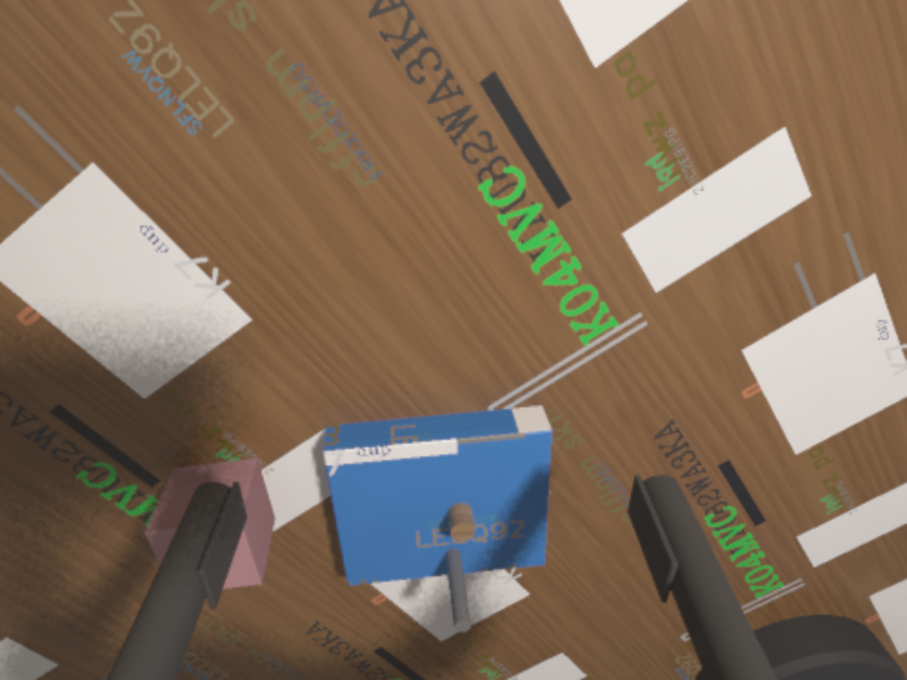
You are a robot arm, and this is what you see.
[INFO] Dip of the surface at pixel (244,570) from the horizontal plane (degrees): 1°
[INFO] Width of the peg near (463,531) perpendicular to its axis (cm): 0.8 cm
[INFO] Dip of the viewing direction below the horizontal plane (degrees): 60°
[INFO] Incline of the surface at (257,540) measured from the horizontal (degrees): 89°
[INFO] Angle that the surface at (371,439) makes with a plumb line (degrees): 2°
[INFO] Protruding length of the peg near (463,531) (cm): 0.8 cm
